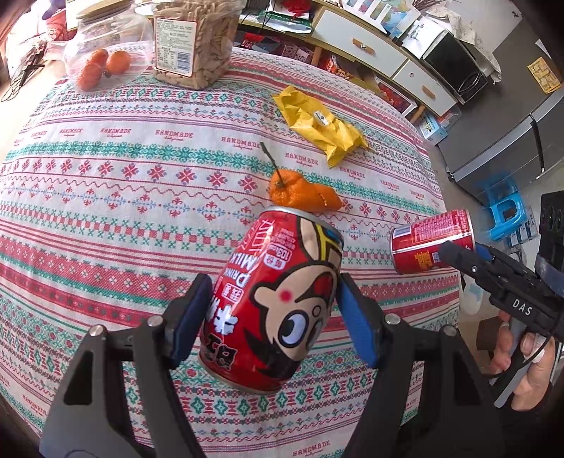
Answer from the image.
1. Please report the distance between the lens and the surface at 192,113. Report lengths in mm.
Around 207 mm.
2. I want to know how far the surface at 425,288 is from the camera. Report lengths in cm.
I'd estimate 23.2 cm.
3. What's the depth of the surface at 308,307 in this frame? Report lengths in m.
I'd say 0.088 m.
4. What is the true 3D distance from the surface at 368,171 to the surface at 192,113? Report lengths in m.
Estimated: 0.233 m.
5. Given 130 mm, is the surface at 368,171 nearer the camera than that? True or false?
False.
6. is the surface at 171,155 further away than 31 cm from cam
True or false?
False.
